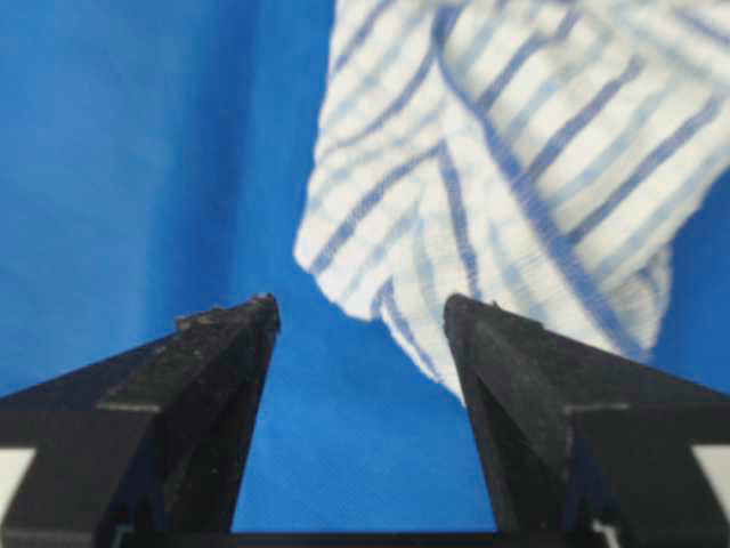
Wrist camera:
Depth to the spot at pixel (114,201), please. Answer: around 26.6 cm
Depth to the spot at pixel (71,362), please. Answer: around 25.4 cm
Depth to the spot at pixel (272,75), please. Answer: around 27.8 cm
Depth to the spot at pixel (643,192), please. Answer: around 23.9 cm
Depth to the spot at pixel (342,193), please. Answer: around 25.9 cm
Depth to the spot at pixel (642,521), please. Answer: around 6.7 cm
